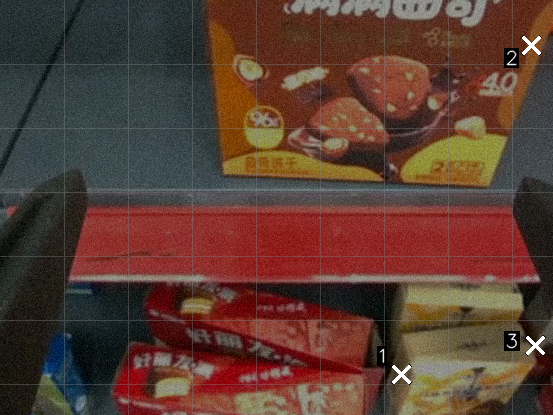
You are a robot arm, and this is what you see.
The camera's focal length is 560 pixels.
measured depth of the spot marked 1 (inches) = 21.9
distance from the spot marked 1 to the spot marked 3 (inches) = 6.0
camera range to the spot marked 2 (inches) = 8.5
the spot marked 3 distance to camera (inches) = 23.3
